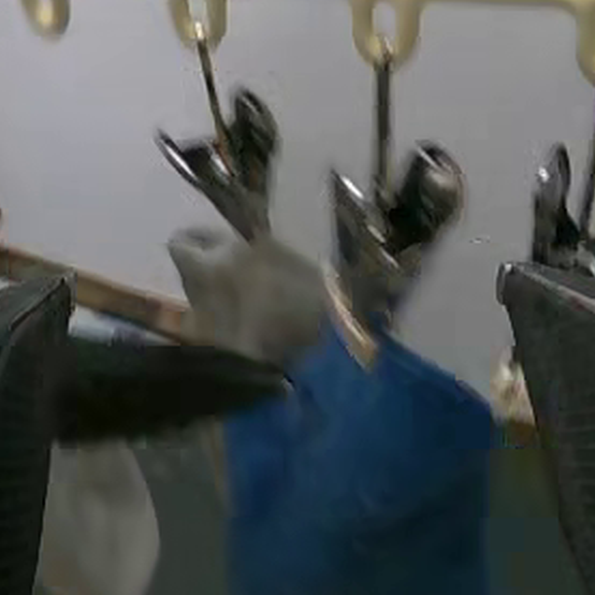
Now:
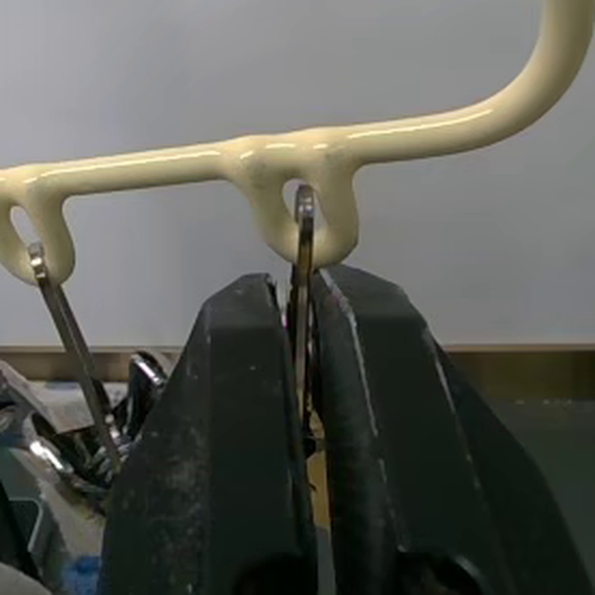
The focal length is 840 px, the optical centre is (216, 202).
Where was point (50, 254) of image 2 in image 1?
moved
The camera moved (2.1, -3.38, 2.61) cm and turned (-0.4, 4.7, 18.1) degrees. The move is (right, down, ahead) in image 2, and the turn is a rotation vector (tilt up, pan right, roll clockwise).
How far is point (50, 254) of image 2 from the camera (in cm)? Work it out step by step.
Match in image 1: it moved, so can't triangulate
Depth: about 15.3 cm
